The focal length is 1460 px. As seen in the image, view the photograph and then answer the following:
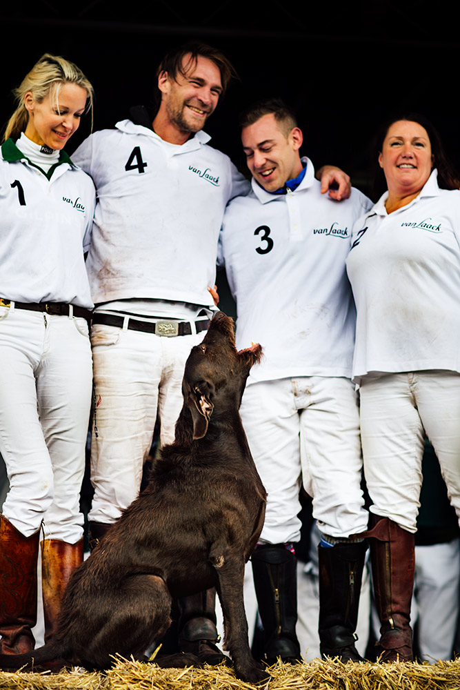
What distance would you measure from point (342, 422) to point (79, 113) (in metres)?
2.36

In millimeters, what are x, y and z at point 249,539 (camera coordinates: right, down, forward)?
(91, 922, 6930)

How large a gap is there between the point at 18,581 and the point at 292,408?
7.09ft

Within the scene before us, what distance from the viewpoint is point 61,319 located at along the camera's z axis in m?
7.86

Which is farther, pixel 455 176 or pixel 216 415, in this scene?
pixel 455 176

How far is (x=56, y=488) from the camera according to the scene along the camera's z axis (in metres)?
7.83

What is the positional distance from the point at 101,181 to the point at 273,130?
4.03ft

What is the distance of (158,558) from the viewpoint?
6.68m

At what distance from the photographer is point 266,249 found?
30.4 ft

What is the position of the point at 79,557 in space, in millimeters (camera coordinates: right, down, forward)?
(-805, 1136, 7848)

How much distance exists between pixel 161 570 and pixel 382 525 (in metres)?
1.86

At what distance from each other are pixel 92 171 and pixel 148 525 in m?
3.03

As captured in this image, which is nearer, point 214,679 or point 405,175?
point 214,679

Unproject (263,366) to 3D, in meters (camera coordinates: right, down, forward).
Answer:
(0.20, 0.13, 8.84)

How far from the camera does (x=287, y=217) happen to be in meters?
9.28

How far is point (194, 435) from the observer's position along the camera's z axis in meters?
6.76

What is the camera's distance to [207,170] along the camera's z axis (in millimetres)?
9297

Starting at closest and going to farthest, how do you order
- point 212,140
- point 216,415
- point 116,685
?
1. point 116,685
2. point 216,415
3. point 212,140

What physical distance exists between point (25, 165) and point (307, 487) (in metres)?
2.50

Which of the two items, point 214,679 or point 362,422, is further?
point 362,422

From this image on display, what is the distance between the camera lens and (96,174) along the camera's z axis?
29.5ft

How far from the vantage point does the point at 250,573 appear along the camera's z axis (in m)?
10.1

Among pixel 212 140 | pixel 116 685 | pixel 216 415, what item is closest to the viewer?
pixel 116 685
